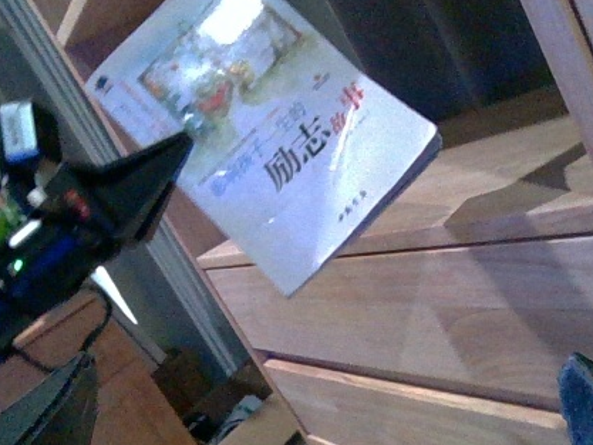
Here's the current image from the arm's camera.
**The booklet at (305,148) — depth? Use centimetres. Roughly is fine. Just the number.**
37

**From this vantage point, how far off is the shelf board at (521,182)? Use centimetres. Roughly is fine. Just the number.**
42

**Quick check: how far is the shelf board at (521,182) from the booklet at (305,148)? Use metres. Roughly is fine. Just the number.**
0.17

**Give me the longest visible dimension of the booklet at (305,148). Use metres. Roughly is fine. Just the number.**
0.21

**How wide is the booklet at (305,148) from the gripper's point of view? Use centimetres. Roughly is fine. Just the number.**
14

